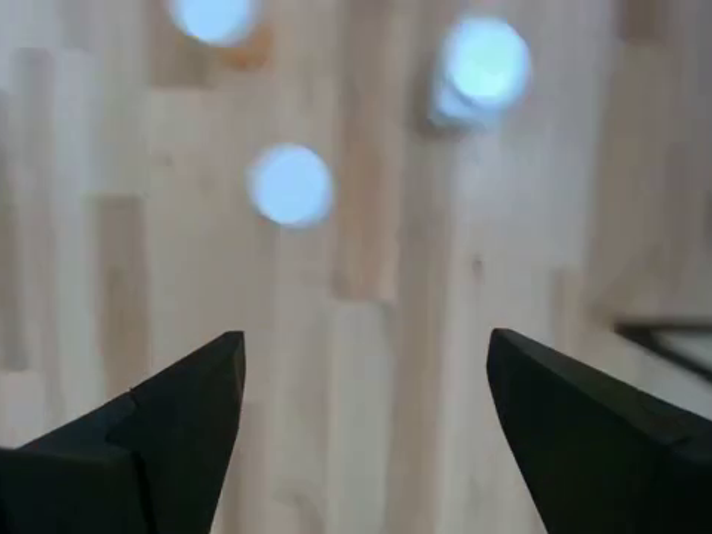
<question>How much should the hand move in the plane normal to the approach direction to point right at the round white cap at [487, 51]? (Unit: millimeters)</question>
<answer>To center the round white cap at [487, 51] on the tool axis, the gripper moves 69 mm to the right and 74 mm up.</answer>
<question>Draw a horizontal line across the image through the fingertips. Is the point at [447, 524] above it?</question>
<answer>No.</answer>
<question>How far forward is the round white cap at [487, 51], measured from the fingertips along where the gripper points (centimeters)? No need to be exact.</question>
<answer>Measured along the approach axis, the fingertips are short of the round white cap at [487, 51] by 16 cm.</answer>
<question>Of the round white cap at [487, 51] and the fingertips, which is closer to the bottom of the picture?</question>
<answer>The fingertips are closer to the bottom edge than the round white cap at [487, 51].</answer>
